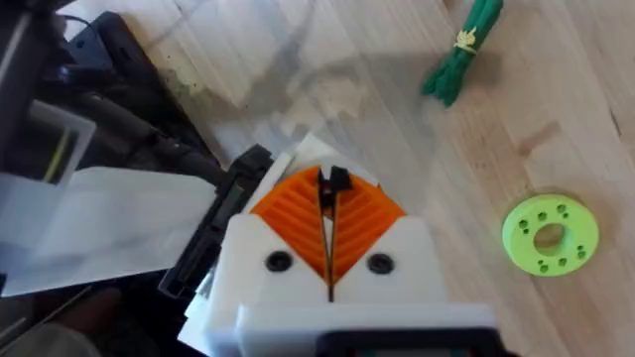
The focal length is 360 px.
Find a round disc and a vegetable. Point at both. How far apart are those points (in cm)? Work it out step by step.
Round disc: at (550, 234), depth ~ 39.2 cm
Vegetable: at (461, 52), depth ~ 34.7 cm
Offset in the image plane ~ 21.5 cm
Depth offset = 39.2 - 34.7 = 4.5 cm
Straight-line distance = sqrt(offset in the image plane**2 + depth offset**2) = sqrt(21.5**2 + 4.5**2) = 22.0 cm
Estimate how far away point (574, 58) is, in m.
0.356
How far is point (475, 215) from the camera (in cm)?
40.2
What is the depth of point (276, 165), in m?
0.215
